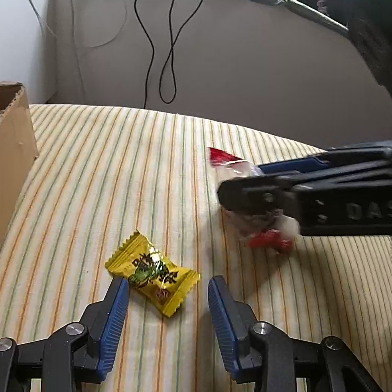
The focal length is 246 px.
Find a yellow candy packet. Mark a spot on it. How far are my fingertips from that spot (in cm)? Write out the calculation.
Where the fingertips would meet: pixel (168, 283), depth ≈ 13.1 cm
Yellow candy packet: pixel (152, 273), depth ≈ 12.6 cm
Ahead = object depth - fingertip depth = 12.6 - 13.1 = -0.5 cm
Right of the fingertips ≈ -0.8 cm
Down from the fingertips ≈ -0.7 cm
Straight-line distance = sqrt(ahead^2 + right^2 + down^2) = sqrt((-0.5)^2 + (-0.8)^2 + (-0.7)^2) = 1.2 cm
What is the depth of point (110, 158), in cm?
18.6
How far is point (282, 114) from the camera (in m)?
0.52
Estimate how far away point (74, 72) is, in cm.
46.8
